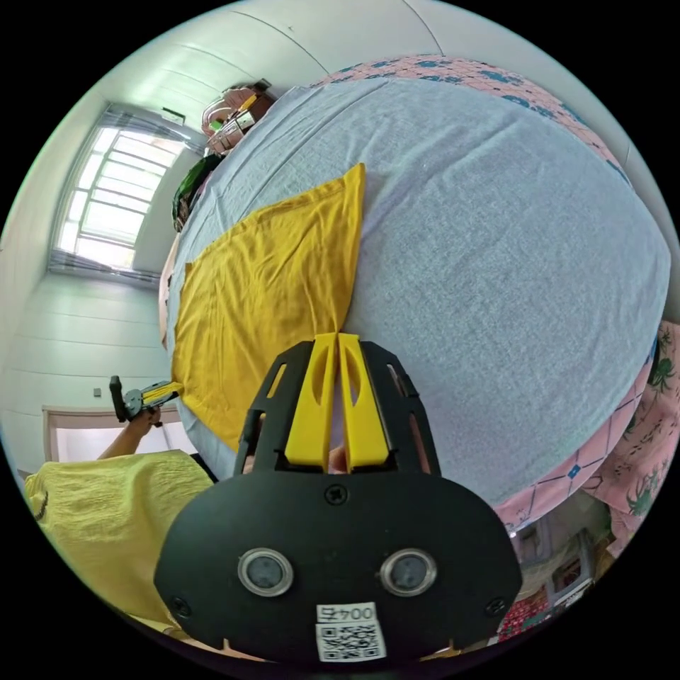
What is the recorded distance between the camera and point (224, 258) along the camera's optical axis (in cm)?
36.7

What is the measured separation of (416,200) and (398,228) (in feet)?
0.137

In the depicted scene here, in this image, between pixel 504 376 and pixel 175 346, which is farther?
pixel 175 346

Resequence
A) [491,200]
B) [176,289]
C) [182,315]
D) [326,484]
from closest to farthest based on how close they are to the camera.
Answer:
[326,484]
[491,200]
[182,315]
[176,289]

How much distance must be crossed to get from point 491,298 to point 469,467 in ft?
0.502

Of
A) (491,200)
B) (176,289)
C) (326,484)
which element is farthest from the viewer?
(176,289)

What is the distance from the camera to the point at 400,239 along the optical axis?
7.19 inches

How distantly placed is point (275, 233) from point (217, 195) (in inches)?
22.11

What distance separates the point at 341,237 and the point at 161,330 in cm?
280.5

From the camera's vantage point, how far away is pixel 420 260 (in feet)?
0.568

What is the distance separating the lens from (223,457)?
356 mm

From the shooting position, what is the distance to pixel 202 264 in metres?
0.454

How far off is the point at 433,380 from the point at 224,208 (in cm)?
68.3

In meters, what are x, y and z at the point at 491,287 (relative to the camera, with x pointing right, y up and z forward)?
(0.134, 0.051, 0.139)

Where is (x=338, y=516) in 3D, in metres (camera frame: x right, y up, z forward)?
(0.000, -0.044, 0.040)

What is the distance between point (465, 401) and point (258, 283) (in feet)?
1.000

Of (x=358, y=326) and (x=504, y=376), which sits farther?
(x=358, y=326)

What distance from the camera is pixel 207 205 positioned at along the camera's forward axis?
570 millimetres

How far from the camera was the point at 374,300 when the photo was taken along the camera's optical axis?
19.6 cm

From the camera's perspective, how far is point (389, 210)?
0.188 metres

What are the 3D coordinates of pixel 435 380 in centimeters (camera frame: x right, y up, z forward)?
(8.5, -3.1, 16.3)

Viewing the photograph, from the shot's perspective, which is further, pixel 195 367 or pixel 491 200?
pixel 195 367

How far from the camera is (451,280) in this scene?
0.519ft
